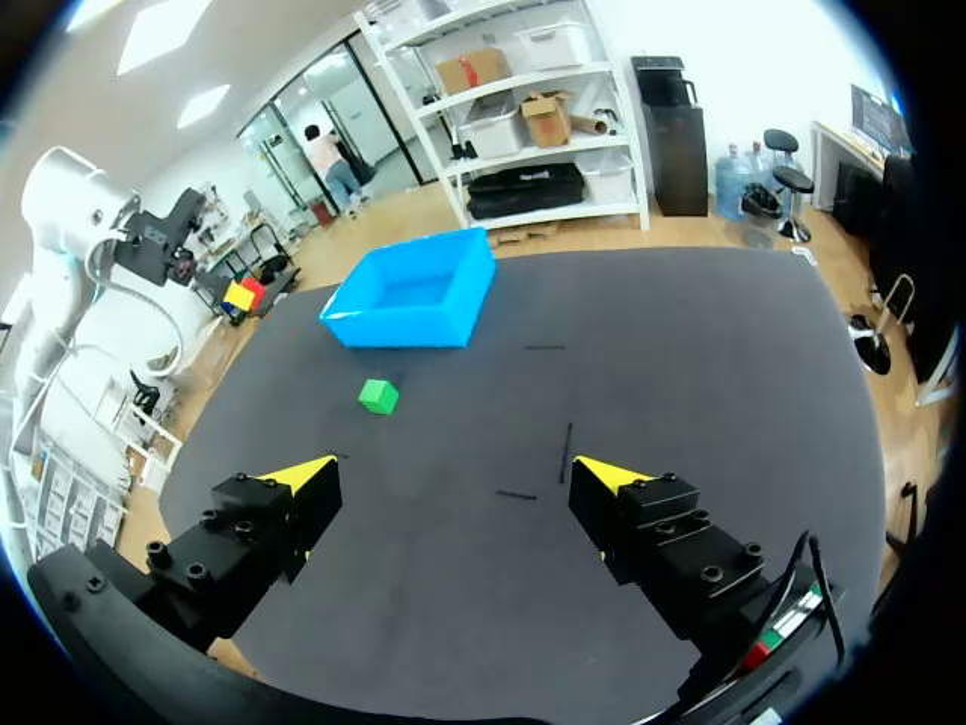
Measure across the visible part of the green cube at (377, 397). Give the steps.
Real size ~ 4.9 cm
Opposite edges: (358, 397), (399, 397)
Size in pixels = 399 - 358 = 41 px
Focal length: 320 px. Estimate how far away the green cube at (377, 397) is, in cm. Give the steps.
Depth = focal length * real size / size in pixels = 320 * 4.9 / 41 = 38.2 cm
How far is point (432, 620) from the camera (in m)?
0.20
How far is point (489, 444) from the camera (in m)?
0.30
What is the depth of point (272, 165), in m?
3.46
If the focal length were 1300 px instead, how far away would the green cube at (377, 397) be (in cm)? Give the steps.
Depth = focal length * real size / size in pixels = 1300 * 4.9 / 41 = 155.4 cm
